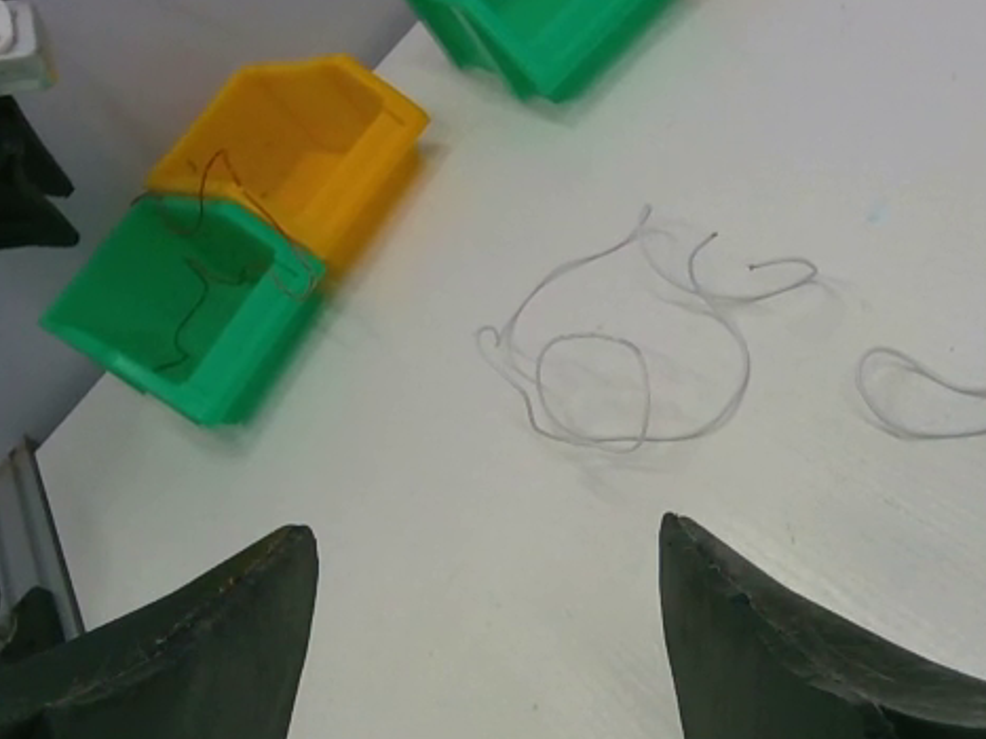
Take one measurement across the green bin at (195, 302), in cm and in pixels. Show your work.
Physical span ~ 12.3 cm
Edge pixels: (135, 384), (248, 214)
Apparent span = sqrt((248 - 135)**2 + (384 - 214)**2) = 204 px
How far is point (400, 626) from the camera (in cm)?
35.6
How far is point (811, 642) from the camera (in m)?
0.088
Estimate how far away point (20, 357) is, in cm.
65.4
